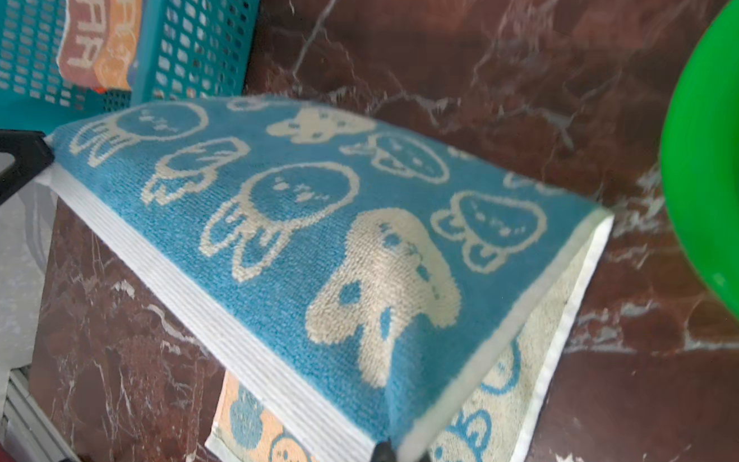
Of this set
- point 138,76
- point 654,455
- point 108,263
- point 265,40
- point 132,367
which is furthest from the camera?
point 108,263

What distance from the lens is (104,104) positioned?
0.52 meters

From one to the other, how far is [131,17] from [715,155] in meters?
0.50

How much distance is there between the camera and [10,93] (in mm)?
473

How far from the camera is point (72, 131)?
221 millimetres

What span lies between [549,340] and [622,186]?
0.09 metres

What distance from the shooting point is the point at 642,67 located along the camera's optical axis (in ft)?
0.65

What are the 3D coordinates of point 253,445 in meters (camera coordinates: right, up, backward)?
(-0.102, -0.180, -0.342)

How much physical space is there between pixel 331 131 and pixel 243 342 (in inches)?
5.22

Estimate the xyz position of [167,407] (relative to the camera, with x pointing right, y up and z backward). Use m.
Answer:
(-0.214, -0.178, -0.418)

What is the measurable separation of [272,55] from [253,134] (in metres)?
0.18

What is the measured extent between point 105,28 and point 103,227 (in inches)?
15.26

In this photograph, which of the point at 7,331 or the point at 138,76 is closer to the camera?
the point at 138,76

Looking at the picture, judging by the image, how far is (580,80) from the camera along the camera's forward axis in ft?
0.71

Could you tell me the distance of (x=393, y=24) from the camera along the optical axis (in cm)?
28.8

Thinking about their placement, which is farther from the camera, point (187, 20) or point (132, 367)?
point (132, 367)

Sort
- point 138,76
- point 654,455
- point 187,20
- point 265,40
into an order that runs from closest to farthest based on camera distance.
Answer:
1. point 654,455
2. point 138,76
3. point 187,20
4. point 265,40

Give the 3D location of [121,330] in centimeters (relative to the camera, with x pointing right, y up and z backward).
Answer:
(-29.6, -11.3, -47.4)

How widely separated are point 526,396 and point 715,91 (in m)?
0.17

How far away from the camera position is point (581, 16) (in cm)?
21.7

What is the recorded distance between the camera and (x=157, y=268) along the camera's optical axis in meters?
0.15

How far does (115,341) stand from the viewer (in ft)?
1.58

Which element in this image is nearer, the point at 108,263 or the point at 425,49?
the point at 425,49
